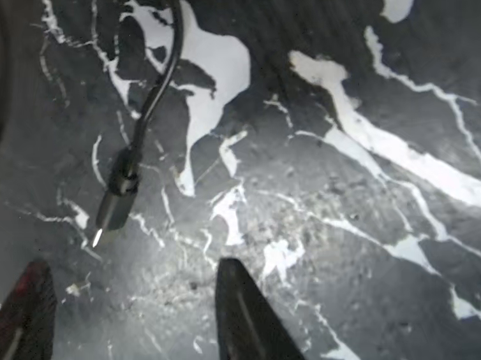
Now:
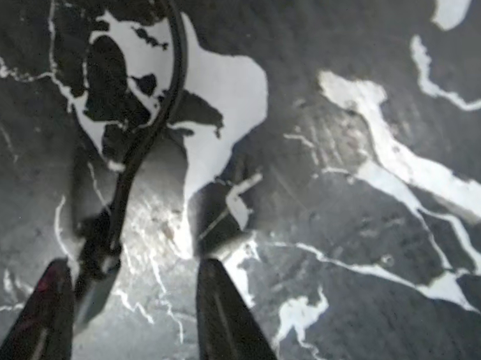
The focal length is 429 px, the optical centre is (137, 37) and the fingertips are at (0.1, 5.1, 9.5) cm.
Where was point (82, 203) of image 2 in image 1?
[112, 141]
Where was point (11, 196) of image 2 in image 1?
[63, 131]
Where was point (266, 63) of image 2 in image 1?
[248, 42]
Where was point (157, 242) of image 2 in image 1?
[166, 178]
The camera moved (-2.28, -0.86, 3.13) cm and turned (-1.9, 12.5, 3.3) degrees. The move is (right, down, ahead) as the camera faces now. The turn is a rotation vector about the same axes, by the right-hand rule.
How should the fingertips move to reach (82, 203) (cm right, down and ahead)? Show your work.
Match in image 1: (112, 141)
Lens distortion: small
Corrected for the turn = (112, 141) rotated by (1.9, -12.5, -3.3) degrees = (22, 134)
Disparity in y = 134 − 203 = -69 px
Pixels from centre = 134 − 37 = 97 px
Depth = (focal length × move down − pixels from centre × move ahead) / disparity = (429 × (-0.86) − 97 × 3.13) / (-69) = (-368.94 − 303.61) / (-69) = -672.55 / (-69) = 9.7 cm
Right of the camera ≈ -1.3 cm
Down from the camera ≈ 3.5 cm
Offset = (right, down, depth) − fingertips = (-1.3, 3.5, 9.7) − (0.1, 5.1, 9.5) = (-1.4, -1.6, 0.2) cm
Would closing now pinch that exact spot? maybe
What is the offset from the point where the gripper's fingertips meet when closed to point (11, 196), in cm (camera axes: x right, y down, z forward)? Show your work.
Match in image 1: (63, 131)
Lens distortion: small
Corrected for the turn = (63, 131) rotated by (1.9, -12.5, -3.3) degrees = (-32, 129)
Disparity in y = 129 − 196 = -67 px
Pixels from centre = 129 − 37 = 92 px
Depth = (focal length × move down − pixels from centre × move ahead) / disparity = (429 × (-0.86) − 92 × 3.13) / (-67) = (-368.94 − 287.96) / (-67) = -656.9 / (-67) = 9.8 cm
Right of the camera ≈ -2.9 cm
Down from the camera ≈ 3.4 cm
Offset = (right, down, depth) − fingertips = (-2.9, 3.4, 9.8) − (0.1, 5.1, 9.5) = (-3.0, -1.7, 0.3) cm
Would closing now pinch that exact spot? maybe
